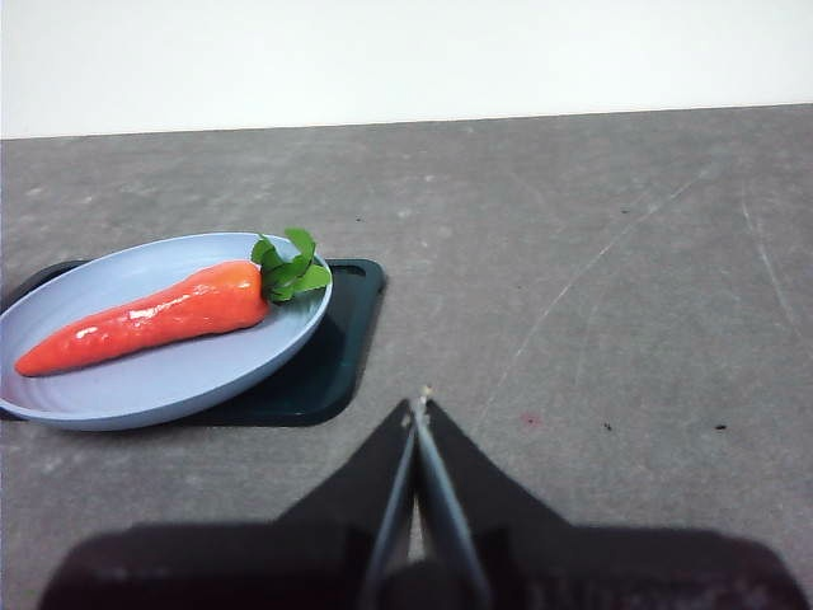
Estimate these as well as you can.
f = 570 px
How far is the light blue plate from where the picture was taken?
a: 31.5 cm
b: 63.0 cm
a: 31.5 cm
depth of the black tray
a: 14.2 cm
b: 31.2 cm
b: 31.2 cm
